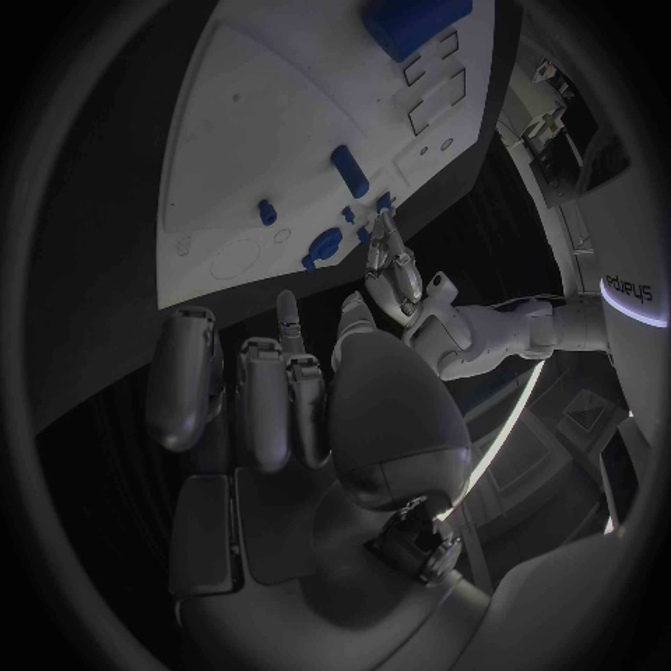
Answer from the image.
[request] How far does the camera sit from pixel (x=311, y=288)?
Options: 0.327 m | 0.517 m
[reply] 0.517 m
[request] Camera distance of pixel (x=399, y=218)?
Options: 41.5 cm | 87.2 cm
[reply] 41.5 cm
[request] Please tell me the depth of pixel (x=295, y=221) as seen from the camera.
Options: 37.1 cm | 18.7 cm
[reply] 18.7 cm
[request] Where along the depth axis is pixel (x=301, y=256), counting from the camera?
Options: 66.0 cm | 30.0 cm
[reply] 30.0 cm
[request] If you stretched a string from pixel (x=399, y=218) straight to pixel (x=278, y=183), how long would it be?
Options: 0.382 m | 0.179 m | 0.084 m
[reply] 0.382 m
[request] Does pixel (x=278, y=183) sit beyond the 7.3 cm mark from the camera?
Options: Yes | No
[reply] Yes
